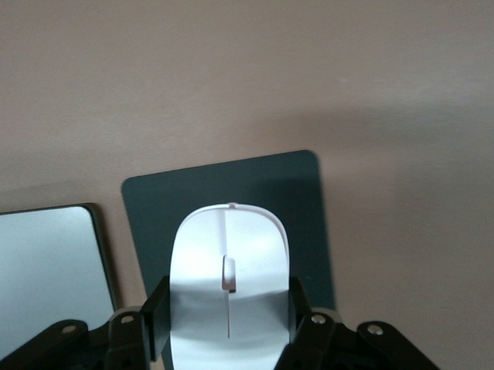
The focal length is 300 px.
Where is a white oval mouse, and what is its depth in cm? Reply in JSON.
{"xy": [230, 266], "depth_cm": 13.5}
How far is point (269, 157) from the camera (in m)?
0.237
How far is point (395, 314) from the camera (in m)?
0.258
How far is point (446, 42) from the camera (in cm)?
21.8
